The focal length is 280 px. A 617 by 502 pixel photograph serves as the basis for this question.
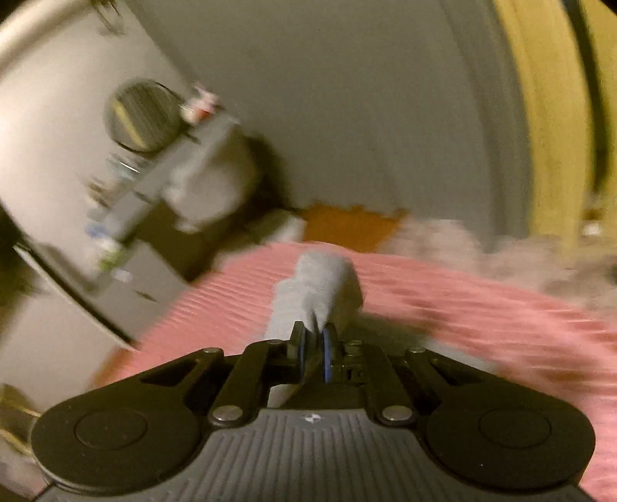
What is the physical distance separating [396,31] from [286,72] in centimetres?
49.4

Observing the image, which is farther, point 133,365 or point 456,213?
point 456,213

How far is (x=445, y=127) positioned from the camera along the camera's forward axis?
2.227 ft

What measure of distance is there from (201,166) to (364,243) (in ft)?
2.512

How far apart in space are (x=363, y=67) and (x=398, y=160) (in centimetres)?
34.6

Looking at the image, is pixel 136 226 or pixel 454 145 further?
pixel 136 226

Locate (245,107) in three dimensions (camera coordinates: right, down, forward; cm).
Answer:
(-32.2, -77.1, 126.2)

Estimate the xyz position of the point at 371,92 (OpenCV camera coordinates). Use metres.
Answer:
(0.186, -0.520, 0.758)

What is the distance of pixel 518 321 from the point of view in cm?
21.3

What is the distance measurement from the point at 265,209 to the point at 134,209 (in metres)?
0.862

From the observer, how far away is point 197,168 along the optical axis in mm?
1118

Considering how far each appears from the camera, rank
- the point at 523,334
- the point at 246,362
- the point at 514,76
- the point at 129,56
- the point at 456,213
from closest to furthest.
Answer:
the point at 246,362 < the point at 523,334 < the point at 514,76 < the point at 456,213 < the point at 129,56

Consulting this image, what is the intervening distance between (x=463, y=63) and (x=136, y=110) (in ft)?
5.829

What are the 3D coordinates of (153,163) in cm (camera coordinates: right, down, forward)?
(-79.1, -50.3, 124.5)

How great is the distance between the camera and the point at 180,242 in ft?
4.780

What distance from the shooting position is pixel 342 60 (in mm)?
715

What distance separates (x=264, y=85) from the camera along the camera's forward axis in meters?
1.036

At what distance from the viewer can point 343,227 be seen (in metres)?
1.366

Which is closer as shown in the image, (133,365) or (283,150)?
(133,365)

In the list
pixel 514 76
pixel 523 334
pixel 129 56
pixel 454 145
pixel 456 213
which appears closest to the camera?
pixel 523 334

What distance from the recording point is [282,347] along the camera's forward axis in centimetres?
9.6

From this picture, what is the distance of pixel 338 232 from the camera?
4.461ft

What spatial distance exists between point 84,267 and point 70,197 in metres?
0.441
